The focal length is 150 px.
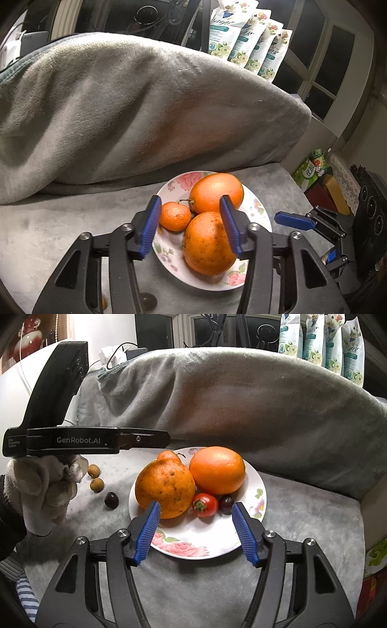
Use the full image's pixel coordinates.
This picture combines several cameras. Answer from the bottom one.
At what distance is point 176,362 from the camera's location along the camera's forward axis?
0.19 m

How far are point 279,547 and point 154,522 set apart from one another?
83 mm

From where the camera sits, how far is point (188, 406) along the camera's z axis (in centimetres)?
22.6

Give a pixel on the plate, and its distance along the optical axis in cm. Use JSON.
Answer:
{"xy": [213, 535], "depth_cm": 15.7}

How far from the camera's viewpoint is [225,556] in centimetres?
14.5

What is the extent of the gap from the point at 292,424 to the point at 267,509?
12.6 cm

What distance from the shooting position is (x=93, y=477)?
0.26 m

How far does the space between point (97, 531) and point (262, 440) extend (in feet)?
0.95

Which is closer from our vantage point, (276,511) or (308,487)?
(276,511)

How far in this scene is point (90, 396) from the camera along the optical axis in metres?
0.34

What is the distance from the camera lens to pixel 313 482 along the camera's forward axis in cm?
20.1

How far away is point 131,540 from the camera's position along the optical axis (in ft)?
0.23

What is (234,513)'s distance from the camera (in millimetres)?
107

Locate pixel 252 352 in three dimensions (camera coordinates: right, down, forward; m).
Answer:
(0.077, -0.152, 0.145)

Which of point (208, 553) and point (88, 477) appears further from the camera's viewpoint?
point (88, 477)

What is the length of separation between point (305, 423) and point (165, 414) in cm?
23.2

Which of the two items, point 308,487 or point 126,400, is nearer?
point 308,487

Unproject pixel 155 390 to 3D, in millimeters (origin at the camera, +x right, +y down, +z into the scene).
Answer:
(-70, -134, 231)
